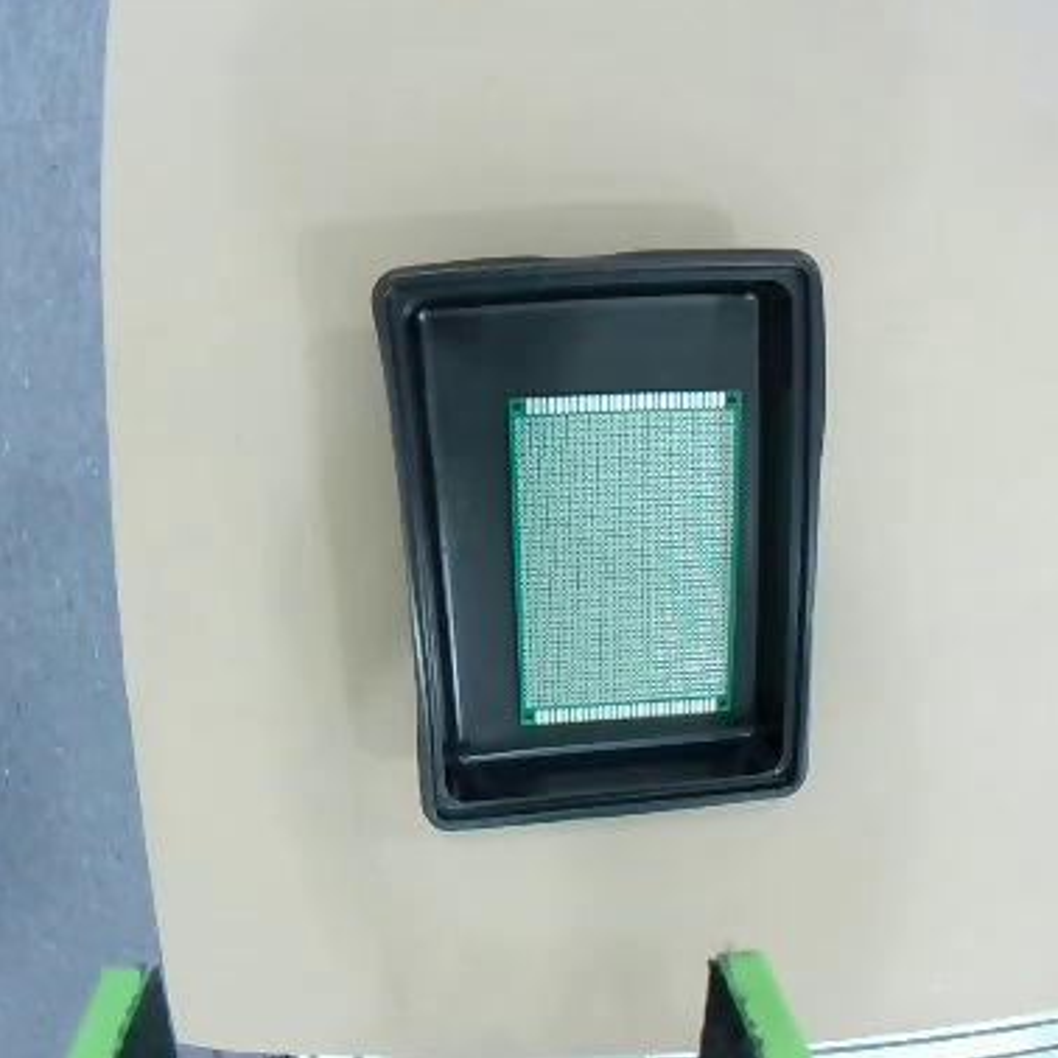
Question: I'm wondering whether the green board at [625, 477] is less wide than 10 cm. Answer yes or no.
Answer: yes

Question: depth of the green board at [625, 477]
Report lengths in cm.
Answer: 33.8

